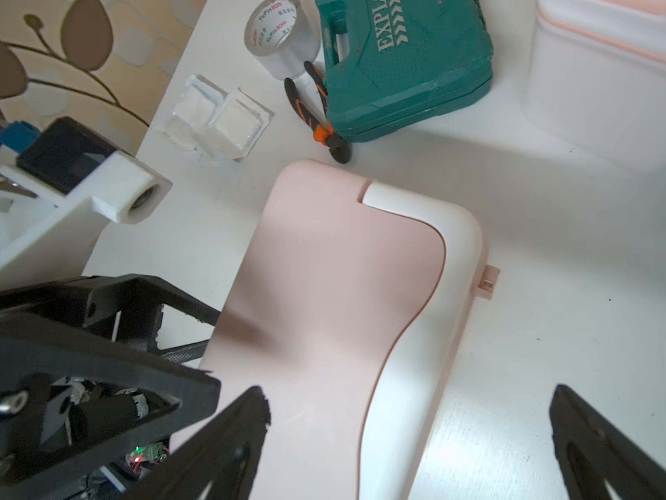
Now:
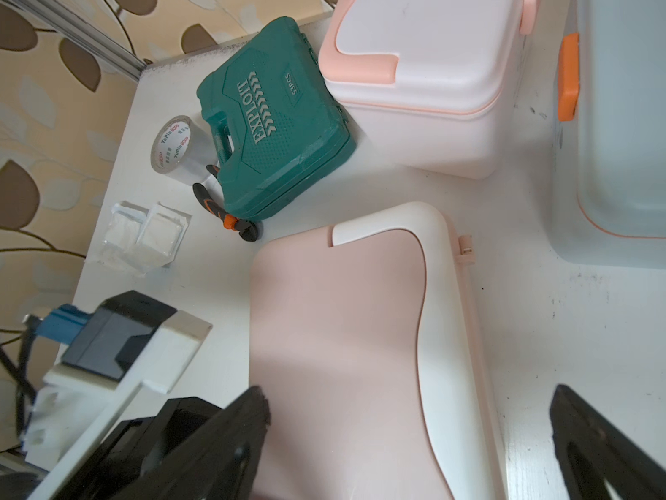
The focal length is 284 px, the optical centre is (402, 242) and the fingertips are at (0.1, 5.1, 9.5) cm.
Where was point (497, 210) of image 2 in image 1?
[653, 218]
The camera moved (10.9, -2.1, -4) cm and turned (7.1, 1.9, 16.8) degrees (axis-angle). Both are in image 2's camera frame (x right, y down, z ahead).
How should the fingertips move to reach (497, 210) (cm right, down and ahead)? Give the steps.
In image 1: (653, 218)
Lens distortion: small
Corrected for the turn = (653, 218) rotated by (-7.1, -1.9, -16.8) degrees = (621, 186)
Parallax in x = 621 - 497 = 124 px
Pixels from centre = 621 - 402 = 219 px
Depth = (focal length * move right - pixels from centre * move ahead) / parallax = (284 * 10.9 - 219 * (-4)) / 124 = (3095.6 - (-876)) / 124 = 3971.6 / 124 = 32.0 cm
Right of the camera: about 10.8 cm
Down from the camera: about -3.4 cm
From the fingertips = (right, down, depth) - fingertips = (10.8, -3.4, 32.0) - (0.1, 5.1, 9.5) = (10.7, -8.5, 22.5) cm
Between the fingers? no
